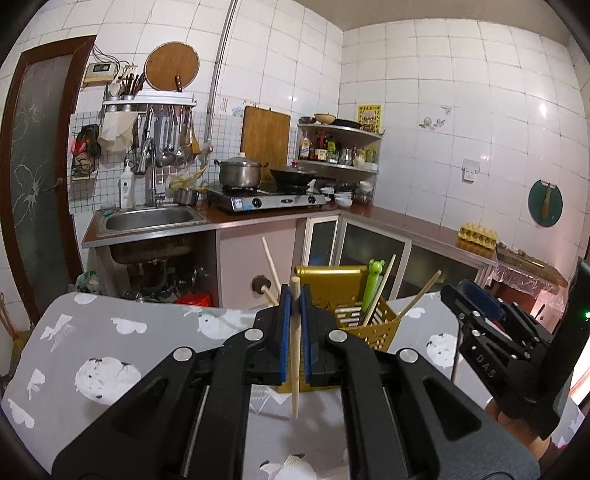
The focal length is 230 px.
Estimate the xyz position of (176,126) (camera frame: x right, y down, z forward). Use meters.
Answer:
(-0.728, -0.672, 1.154)

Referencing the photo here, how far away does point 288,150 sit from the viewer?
1.863 metres

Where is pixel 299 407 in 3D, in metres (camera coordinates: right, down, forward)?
(0.006, 0.234, 0.245)

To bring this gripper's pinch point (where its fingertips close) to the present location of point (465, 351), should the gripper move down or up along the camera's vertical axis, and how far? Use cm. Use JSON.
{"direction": "down", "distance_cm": 4.6}

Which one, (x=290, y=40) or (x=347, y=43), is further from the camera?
(x=347, y=43)

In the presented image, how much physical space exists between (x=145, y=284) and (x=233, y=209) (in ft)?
2.561

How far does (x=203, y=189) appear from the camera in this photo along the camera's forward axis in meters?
1.349

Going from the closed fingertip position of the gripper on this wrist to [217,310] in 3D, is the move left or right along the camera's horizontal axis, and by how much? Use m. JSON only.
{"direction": "left", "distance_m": 0.151}

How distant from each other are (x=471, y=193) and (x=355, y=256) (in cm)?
105.8

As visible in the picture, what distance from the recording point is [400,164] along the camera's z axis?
68.89 inches

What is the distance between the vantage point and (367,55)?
5.586ft

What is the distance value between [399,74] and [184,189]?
2036mm

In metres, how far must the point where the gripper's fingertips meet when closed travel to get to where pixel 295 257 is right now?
1.375

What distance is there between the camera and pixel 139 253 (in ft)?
2.736

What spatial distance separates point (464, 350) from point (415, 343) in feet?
1.039

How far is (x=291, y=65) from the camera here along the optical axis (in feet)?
5.170

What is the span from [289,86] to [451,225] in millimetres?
1763

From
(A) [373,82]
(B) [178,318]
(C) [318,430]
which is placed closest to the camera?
(C) [318,430]

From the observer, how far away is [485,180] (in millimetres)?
1226

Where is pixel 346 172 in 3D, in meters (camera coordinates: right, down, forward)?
(0.501, -0.604, 2.110)

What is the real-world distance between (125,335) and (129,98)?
4.128 ft

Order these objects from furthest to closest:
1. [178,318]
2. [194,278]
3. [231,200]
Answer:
1. [194,278]
2. [231,200]
3. [178,318]

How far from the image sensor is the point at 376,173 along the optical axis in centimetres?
191.5

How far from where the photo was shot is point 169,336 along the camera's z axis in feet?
1.057

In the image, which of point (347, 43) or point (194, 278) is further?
point (347, 43)

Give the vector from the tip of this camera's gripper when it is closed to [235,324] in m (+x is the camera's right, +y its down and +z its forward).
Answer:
(-0.108, 0.129, 0.255)

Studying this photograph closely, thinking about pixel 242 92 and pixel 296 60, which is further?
pixel 296 60
